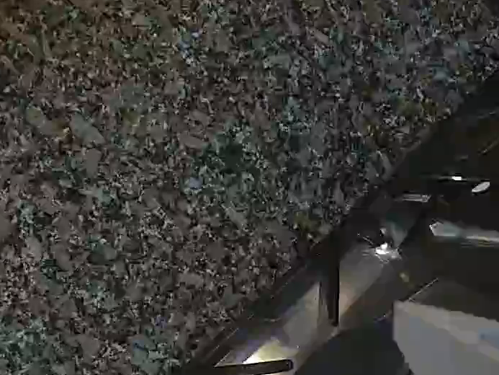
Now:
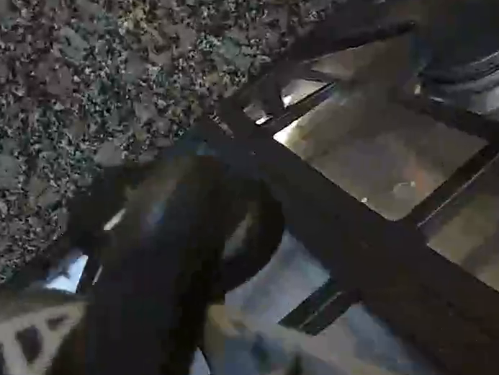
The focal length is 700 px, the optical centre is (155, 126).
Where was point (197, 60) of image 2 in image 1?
[102, 369]
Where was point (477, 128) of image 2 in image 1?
out of view
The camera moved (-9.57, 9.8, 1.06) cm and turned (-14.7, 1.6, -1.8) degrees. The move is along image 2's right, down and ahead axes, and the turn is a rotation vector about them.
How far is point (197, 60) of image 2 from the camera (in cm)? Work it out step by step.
Same point in image 1: (102, 369)
Lens distortion: small
Corrected for the turn = (102, 369) rotated by (14.7, -1.6, 1.8) degrees = (81, 179)
Shift in y = 179 − 60 = 119 px
Pixels from centre = 179 − 126 = 53 px
Depth = (focal length × move down − pixels from centre × move ahead) / shift = (700 × 9.8 − 53 × 1.06) / 119 = (6860 − 56.18) / 119 = 6803.82 / 119 = 57.2 cm
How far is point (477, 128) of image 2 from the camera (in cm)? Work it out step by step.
Same point in image 1: out of view, so can't triangulate
Depth by eye ≈ 31.3 cm
